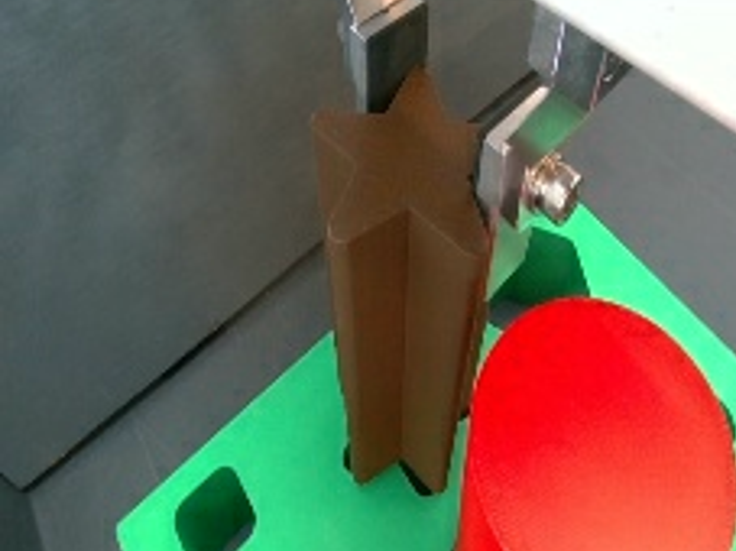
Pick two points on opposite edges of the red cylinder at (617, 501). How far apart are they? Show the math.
True size ≈ 4.7 cm
Opposite edges: (466, 484), (733, 515)
Size in the image = √((733 − 466)² + (515 − 484)²) = 269 px
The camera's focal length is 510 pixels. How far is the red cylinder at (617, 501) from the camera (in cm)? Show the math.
Distance = focal length × true size / size in the image = 510 × 4.7 / 269 = 8.9 cm
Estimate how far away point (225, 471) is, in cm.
20.7
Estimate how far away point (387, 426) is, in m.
0.173
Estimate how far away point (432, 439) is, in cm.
16.7
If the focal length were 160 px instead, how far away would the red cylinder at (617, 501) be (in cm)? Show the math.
Distance = focal length × true size / size in the image = 160 × 4.7 / 269 = 2.8 cm
